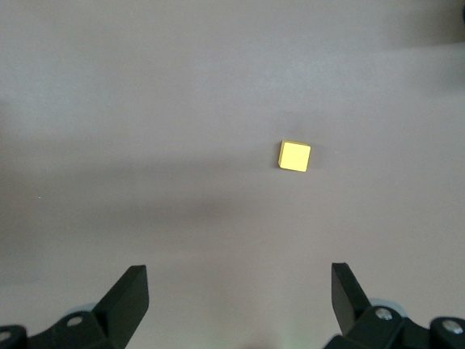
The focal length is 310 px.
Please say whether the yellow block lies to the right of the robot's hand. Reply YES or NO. YES
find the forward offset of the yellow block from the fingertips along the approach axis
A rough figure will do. It's 17 inches.
